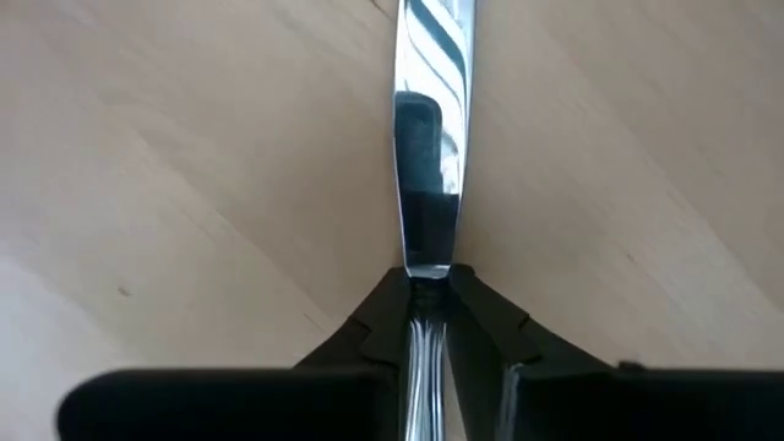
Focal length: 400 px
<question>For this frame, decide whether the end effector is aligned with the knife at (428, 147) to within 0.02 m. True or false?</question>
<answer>false</answer>
